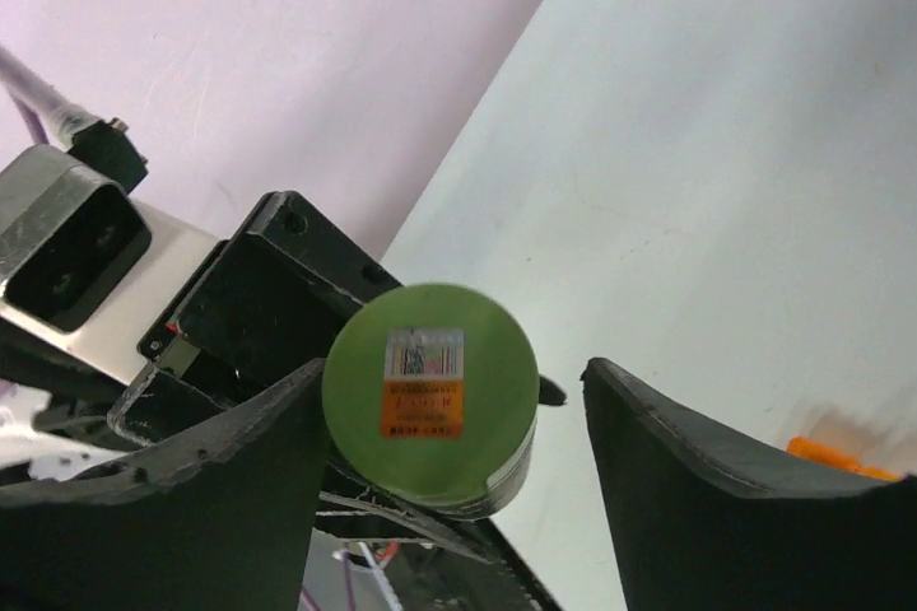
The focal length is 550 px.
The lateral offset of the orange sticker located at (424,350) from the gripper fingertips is 0.8 centimetres left.
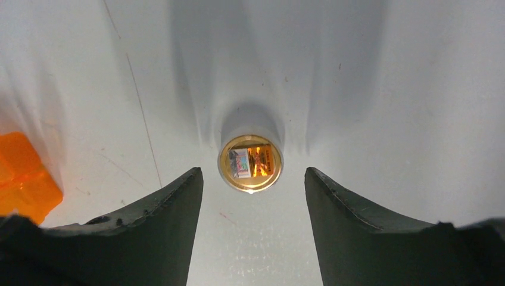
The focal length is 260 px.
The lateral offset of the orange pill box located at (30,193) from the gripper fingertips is 13.8 centimetres left.
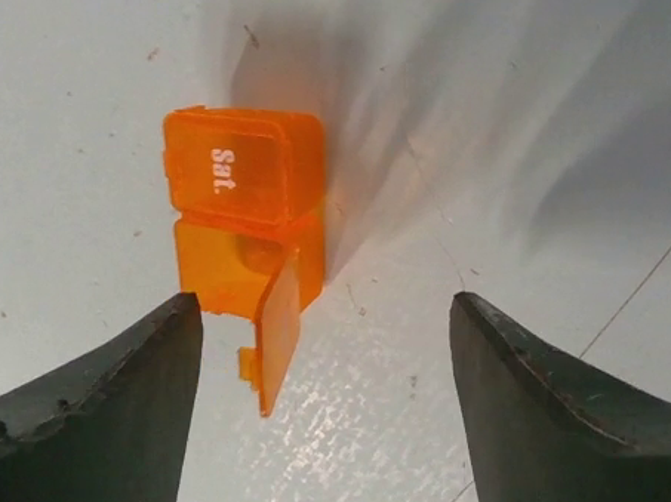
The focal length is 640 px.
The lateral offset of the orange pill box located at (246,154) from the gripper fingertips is 2.0 centimetres left.
